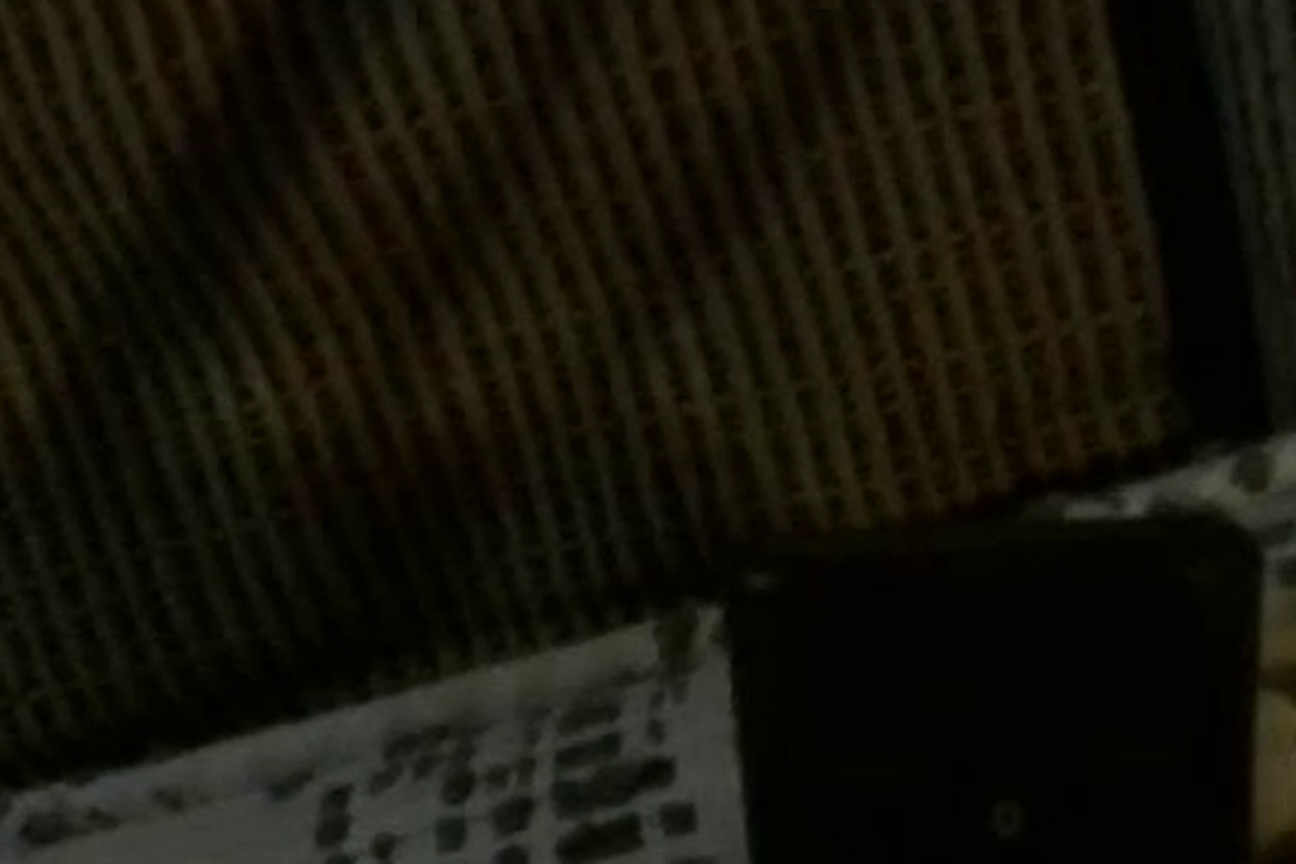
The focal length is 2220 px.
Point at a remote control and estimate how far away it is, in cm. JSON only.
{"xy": [1001, 774], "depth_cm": 20.5}
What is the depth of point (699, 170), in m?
0.269
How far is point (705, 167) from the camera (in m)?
0.269
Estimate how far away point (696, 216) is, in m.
0.272
